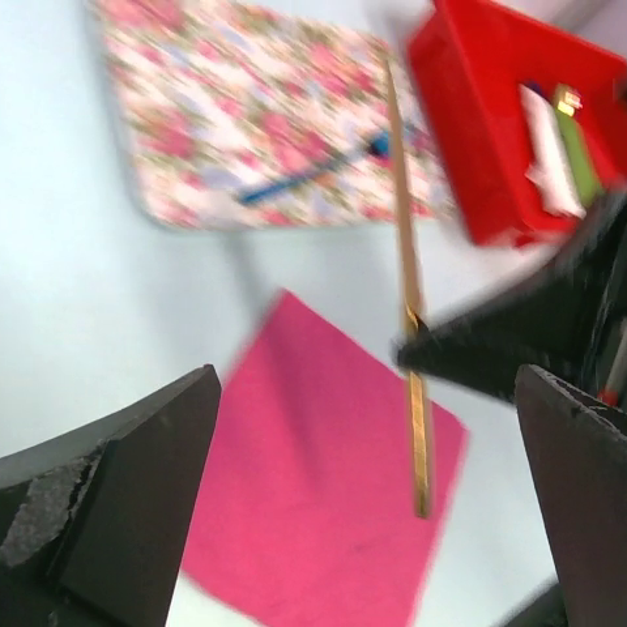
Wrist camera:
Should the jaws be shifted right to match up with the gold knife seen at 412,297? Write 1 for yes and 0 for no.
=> 1
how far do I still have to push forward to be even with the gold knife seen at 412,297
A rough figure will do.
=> About 8cm along the axis.
